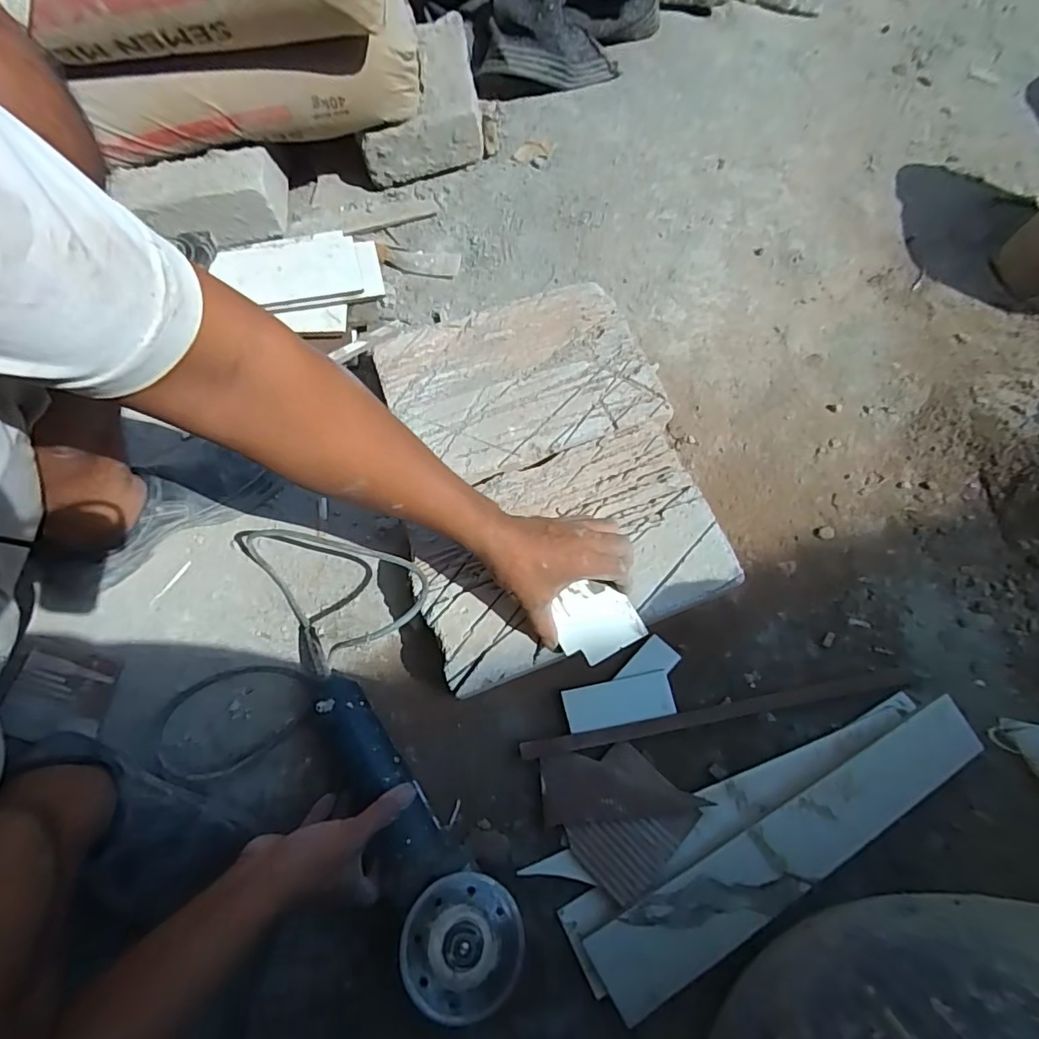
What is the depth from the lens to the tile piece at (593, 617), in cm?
49.9
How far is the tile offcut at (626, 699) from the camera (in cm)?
55.3
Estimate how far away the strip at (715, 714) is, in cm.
54.7
